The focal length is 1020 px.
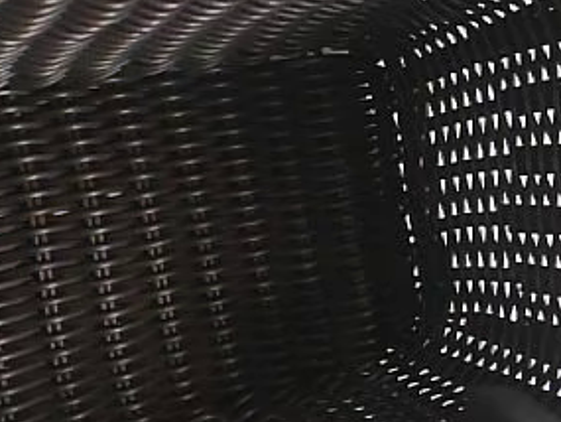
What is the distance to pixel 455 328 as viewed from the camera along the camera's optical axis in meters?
0.378

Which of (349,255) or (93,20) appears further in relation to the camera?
(349,255)

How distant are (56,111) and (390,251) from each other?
0.138 m

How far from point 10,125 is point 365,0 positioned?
0.114 m

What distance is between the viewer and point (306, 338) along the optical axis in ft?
1.191

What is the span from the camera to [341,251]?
371 mm

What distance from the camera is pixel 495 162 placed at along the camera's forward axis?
14.00 inches

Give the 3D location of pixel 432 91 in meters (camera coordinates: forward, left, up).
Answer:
(0.368, -0.054, 0.043)

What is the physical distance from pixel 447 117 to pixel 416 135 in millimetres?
15

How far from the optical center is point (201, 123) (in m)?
0.342

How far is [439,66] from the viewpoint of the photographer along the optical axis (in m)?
0.361

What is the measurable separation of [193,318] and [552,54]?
144 mm

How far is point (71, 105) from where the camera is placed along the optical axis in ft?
1.037

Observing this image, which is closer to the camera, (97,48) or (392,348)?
(97,48)

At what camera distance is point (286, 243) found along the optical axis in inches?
14.12

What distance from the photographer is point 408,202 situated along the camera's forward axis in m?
0.384

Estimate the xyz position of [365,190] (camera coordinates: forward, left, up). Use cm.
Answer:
(37.7, -3.1, 0.8)

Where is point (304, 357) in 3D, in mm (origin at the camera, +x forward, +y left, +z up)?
(362, -8, -52)

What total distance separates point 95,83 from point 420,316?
6.04 inches

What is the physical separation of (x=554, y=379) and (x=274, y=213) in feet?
0.359

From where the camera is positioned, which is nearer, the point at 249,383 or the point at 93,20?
the point at 93,20
